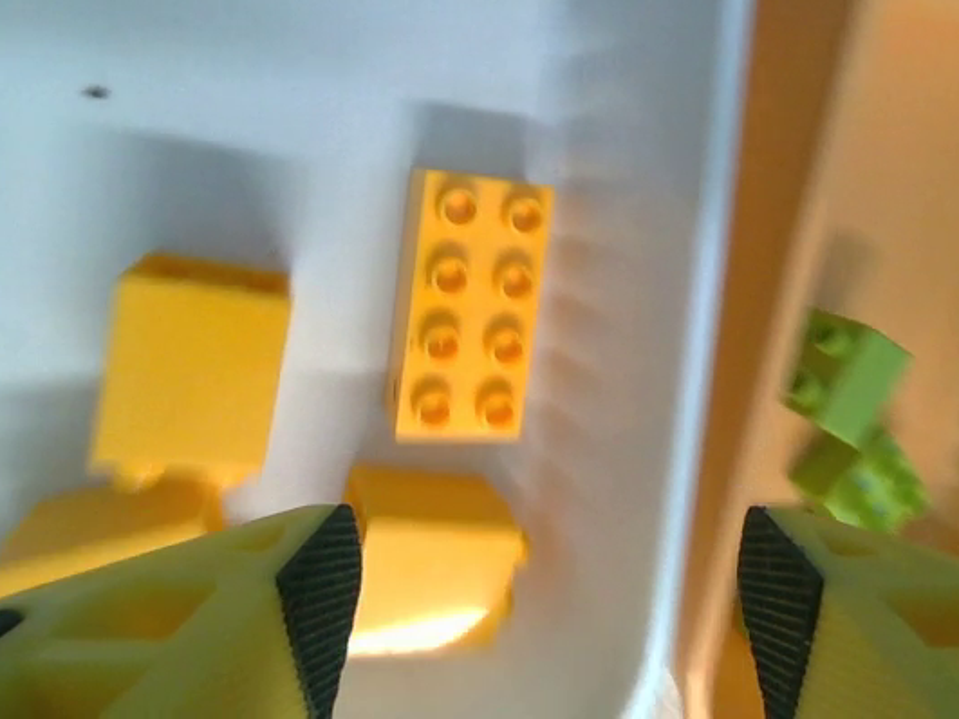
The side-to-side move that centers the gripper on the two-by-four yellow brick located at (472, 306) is 1.9 centimetres to the left.
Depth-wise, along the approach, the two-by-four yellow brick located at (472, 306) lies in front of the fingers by 7.8 centimetres.
